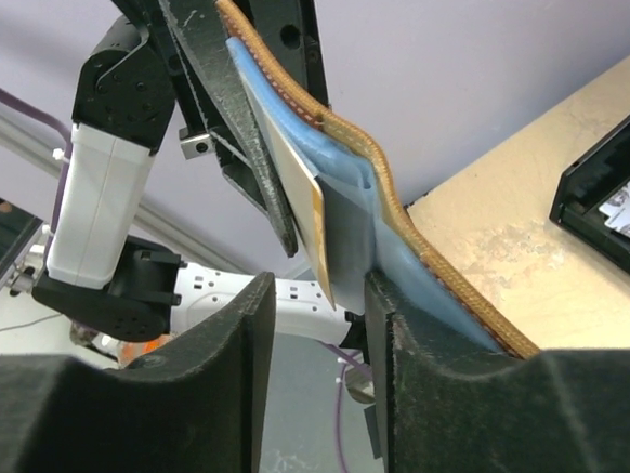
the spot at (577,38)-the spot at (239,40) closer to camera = The spot at (239,40)
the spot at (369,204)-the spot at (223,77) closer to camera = The spot at (369,204)
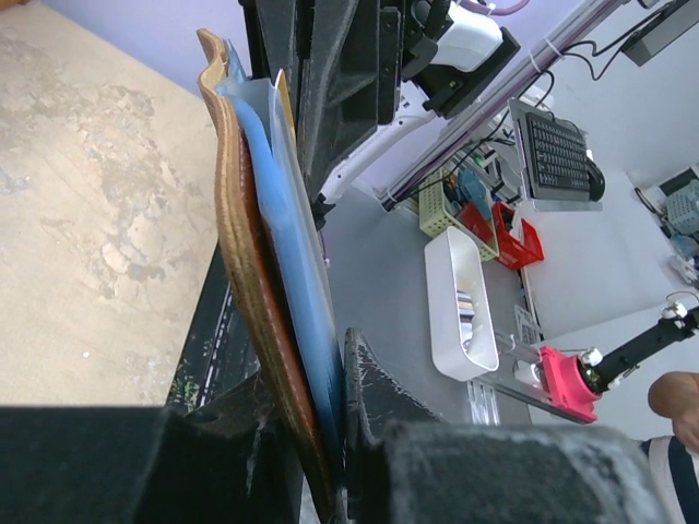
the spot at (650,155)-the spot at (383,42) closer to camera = The spot at (383,42)
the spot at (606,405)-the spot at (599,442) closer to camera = The spot at (599,442)
